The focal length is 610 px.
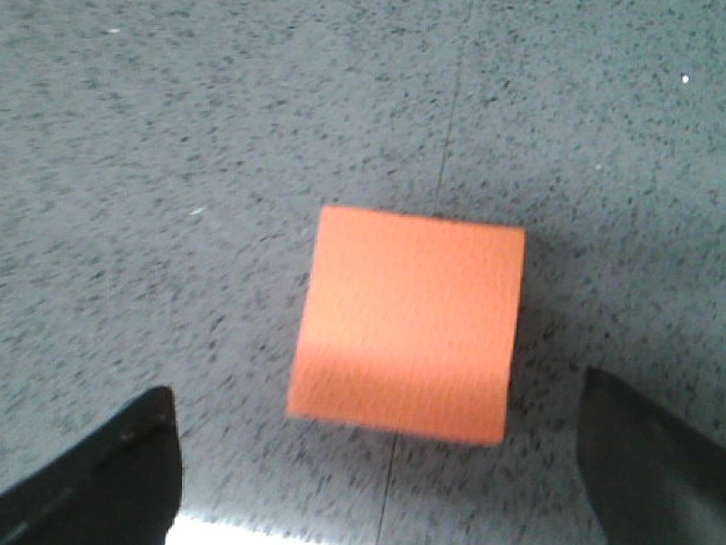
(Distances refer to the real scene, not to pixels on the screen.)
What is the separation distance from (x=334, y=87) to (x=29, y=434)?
180 millimetres

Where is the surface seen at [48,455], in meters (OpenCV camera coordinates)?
(-0.116, 0.067, 0.231)

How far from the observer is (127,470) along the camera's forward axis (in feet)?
0.31

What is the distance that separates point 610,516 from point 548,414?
12.2cm

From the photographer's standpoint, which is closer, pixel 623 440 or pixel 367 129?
pixel 623 440

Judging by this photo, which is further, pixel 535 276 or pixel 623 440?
pixel 535 276

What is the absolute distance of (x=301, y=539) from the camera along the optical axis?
0.720 ft

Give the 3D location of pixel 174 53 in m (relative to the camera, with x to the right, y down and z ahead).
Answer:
(-0.082, -0.095, 0.267)

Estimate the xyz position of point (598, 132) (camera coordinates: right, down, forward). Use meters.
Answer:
(0.095, -0.056, 0.246)

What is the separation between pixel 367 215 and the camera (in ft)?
0.60

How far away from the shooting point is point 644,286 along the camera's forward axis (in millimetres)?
232

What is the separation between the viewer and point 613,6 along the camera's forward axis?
259 millimetres

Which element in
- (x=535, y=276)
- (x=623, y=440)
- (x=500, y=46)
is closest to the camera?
(x=623, y=440)

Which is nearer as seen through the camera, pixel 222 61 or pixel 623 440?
pixel 623 440

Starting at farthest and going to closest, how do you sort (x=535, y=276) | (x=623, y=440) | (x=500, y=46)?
(x=500, y=46) > (x=535, y=276) > (x=623, y=440)

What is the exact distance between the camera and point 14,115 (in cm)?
26.4

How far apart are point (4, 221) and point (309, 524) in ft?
0.56

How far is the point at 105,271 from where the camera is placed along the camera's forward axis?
0.807ft

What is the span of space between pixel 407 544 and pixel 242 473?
0.208 ft

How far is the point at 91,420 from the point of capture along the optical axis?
233mm

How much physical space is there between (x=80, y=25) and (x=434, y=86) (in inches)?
6.28

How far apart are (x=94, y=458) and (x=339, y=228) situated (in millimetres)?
106

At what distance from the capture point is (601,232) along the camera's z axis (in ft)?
0.78
